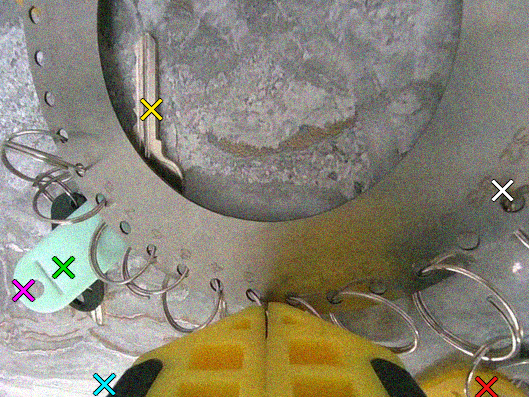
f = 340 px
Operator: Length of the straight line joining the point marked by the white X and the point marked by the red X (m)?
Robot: approximately 0.051 meters
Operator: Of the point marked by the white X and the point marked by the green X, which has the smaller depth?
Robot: the point marked by the white X
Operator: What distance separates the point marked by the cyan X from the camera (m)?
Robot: approximately 0.149 meters
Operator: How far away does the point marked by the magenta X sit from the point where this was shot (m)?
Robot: approximately 0.110 meters
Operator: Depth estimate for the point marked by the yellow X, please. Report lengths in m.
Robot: approximately 0.097 meters
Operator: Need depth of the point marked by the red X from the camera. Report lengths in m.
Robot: approximately 0.084 meters
